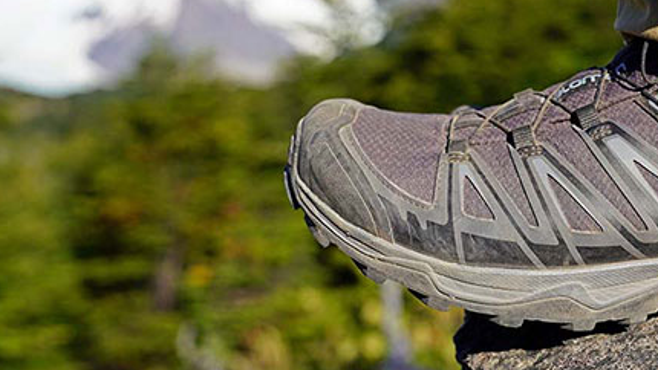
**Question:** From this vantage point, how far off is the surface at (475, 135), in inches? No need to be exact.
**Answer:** 19 in

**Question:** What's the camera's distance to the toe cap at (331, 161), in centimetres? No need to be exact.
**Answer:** 47 cm

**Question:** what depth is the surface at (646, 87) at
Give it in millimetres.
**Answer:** 477 mm

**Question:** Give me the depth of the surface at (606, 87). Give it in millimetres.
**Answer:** 488 mm

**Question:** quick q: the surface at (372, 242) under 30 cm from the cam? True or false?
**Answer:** false

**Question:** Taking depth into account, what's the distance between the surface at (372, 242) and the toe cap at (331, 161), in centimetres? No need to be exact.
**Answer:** 4 cm

